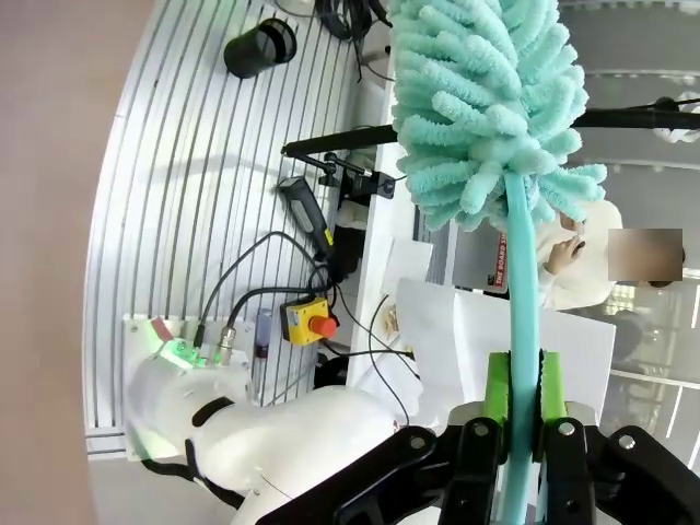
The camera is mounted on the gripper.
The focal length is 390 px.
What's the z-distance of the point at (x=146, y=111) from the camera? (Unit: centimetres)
38.4
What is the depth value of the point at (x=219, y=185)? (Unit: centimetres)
47.7
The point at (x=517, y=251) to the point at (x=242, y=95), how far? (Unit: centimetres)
47.7
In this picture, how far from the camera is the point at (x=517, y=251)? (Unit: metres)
0.129
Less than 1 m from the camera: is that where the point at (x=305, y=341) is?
yep
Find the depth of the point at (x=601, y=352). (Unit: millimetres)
369
